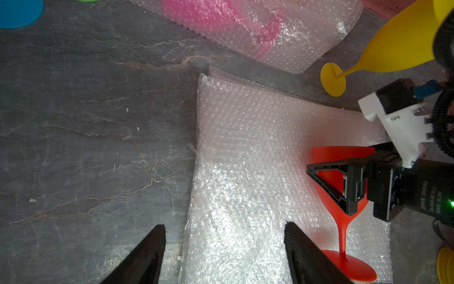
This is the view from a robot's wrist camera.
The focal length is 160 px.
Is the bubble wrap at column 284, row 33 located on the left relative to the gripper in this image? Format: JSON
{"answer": false}
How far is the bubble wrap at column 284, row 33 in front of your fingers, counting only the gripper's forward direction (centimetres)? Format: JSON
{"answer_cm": 21.0}
